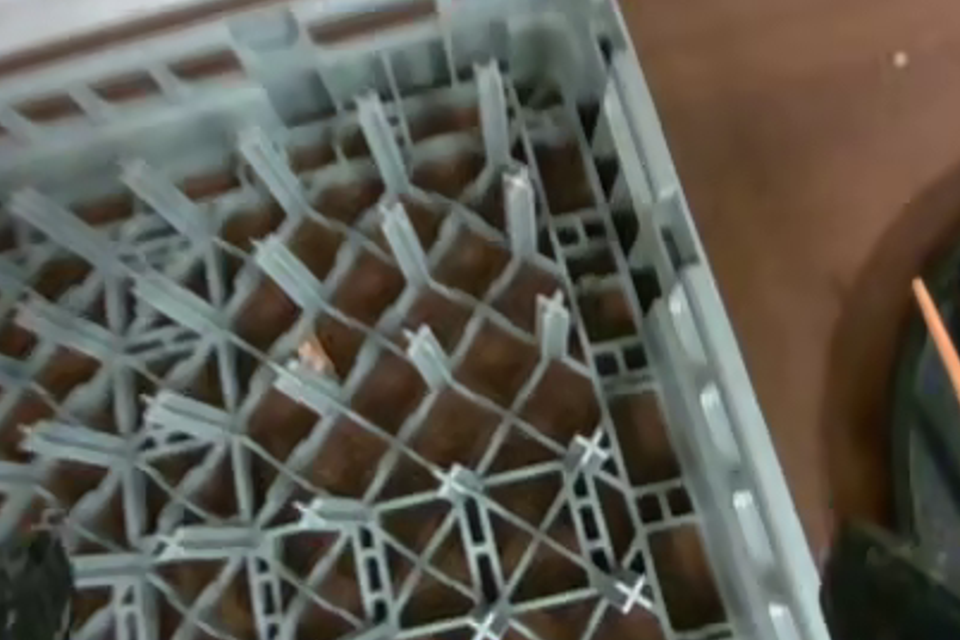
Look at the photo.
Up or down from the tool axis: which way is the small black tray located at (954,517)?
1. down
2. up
1.
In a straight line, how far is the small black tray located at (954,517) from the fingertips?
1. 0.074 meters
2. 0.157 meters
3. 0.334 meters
3.
